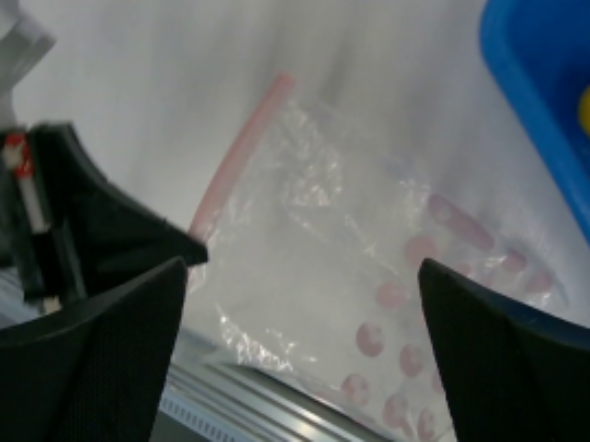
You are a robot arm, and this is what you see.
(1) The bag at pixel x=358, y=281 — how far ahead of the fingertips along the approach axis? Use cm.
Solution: 15.1
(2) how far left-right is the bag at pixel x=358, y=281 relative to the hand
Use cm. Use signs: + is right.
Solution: +6.5
